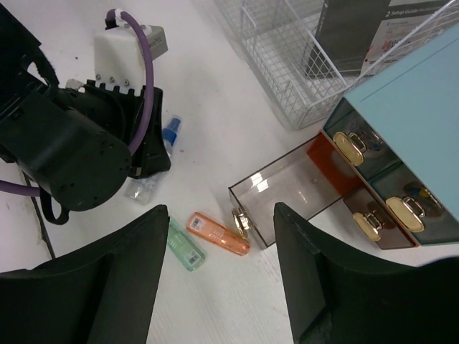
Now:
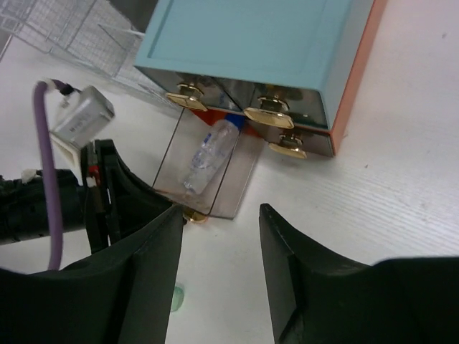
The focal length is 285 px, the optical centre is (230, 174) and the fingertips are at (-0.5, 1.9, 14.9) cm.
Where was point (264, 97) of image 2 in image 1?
[411, 197]
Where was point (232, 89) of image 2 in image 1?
[390, 169]
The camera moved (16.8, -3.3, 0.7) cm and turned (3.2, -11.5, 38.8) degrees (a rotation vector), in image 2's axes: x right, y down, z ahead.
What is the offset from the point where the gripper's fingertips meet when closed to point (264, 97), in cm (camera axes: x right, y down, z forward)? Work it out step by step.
Match in image 1: (411, 197)
Lens distortion: small
Corrected for the turn = (411, 197) rotated by (-3.2, 11.5, -38.8) degrees = (473, 59)
Parallax in x = 473 − 264 = 209 px
Pixels from centre = 473 − 230 = 243 px
Depth = (focal length × move right − pixels from centre × move ahead) ÷ parallax = (285 × 16.8 − 243 × 0.7) ÷ 209 = (4788 − 170.1) ÷ 209 = 4617.9 ÷ 209 = 22.1 cm
Right of the camera = (x − centre x) × depth ÷ focal length = (264 − 230) × 22.1 ÷ 285 = 2.6 cm
Down from the camera = (y − centre y) × depth ÷ focal length = (97 − 174) × 22.1 ÷ 285 = -6.0 cm
From the fingertips = (right, down, depth) − fingertips = (2.6, -6.0, 22.1) − (-0.5, 1.9, 14.9) = (3.1, -7.9, 7.2) cm
Is that point where the fingertips would close? no
